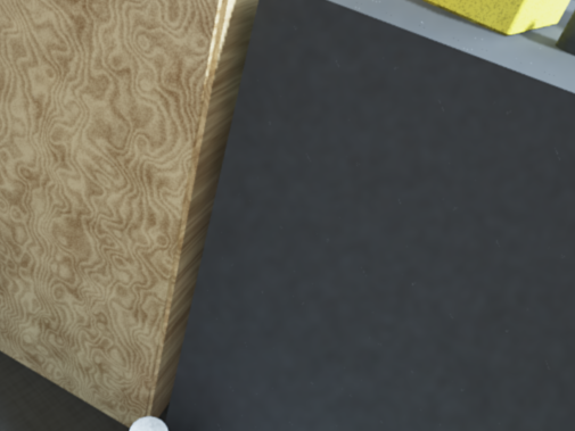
Q: Say which is nearer to the lens: the point at <104, 400> or the point at <187, 124>.
A: point at <187, 124>
Q: Say which is nearer to the lens: the point at <221, 134> or the point at <218, 427>.
A: point at <221, 134>
Q: Say which is nearer to the lens: the point at <287, 58> or the point at <26, 307>.
A: point at <287, 58>
